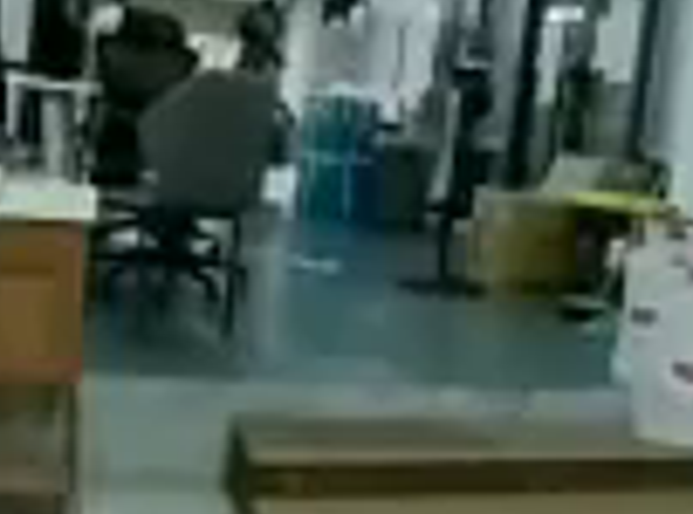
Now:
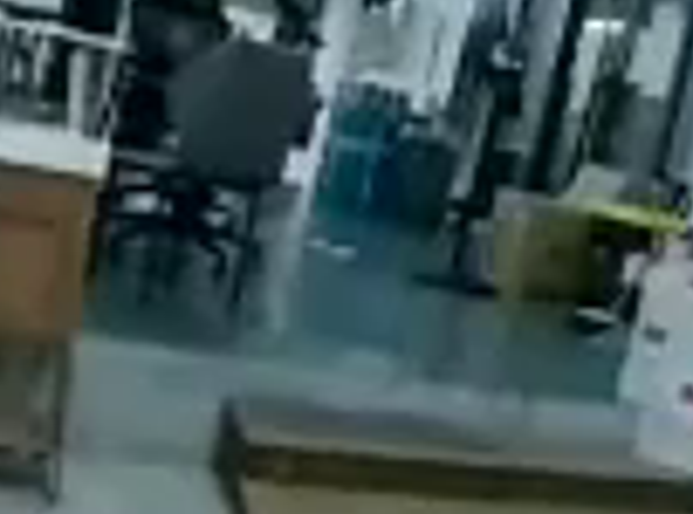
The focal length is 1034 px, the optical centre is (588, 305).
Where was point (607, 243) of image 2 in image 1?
[588, 230]
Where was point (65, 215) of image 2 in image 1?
[62, 261]
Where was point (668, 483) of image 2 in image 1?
[670, 459]
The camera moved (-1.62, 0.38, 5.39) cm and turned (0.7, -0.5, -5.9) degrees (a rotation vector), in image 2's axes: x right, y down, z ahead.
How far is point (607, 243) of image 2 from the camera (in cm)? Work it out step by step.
Same point in image 1: (588, 230)
Lens distortion: small
Corrected for the turn = (588, 230) rotated by (-0.7, 0.5, 5.9) degrees = (604, 244)
Parallax in x = 604 − 607 = -3 px, too small to triangulate
Depth ≈ 446.7 cm
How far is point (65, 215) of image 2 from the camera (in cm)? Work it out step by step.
Same point in image 1: (62, 261)
Lens distortion: too large to triangulate
Depth ≈ 201.3 cm
